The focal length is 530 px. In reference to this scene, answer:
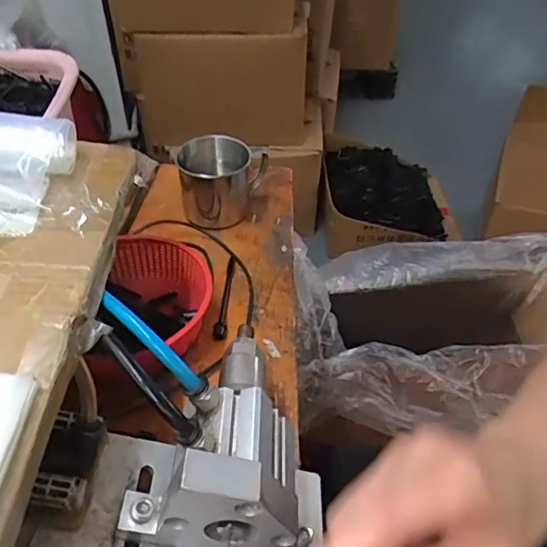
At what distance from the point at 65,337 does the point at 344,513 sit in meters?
0.15

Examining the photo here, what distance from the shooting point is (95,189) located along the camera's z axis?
0.33m

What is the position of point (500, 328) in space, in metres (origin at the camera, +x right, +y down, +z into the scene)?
(0.431, 0.104, 1.001)

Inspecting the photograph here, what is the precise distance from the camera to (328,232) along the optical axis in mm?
1586

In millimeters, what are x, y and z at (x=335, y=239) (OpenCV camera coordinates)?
(188, -103, 1600)

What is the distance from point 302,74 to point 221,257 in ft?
3.41

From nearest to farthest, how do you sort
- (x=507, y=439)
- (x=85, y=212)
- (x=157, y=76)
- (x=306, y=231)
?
(x=507, y=439), (x=85, y=212), (x=157, y=76), (x=306, y=231)

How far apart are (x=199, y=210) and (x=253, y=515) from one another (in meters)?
0.34

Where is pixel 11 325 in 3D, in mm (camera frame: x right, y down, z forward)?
(-125, 25, 251)

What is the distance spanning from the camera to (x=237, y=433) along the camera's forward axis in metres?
0.28

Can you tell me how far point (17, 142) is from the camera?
1.061ft

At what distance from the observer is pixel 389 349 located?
75.3 centimetres

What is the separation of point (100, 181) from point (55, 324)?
12.3cm

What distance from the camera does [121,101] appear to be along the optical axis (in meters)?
1.82

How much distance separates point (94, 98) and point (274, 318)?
1.57 meters

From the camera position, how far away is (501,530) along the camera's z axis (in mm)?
208

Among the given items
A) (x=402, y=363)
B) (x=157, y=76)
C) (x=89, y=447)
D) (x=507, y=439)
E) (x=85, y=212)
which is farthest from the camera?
(x=157, y=76)

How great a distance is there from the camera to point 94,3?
1523 mm

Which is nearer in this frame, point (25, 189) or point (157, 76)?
point (25, 189)

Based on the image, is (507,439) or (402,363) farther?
(402,363)

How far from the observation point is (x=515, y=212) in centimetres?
121.5

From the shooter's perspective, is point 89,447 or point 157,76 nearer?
point 89,447

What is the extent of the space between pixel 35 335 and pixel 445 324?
0.86m
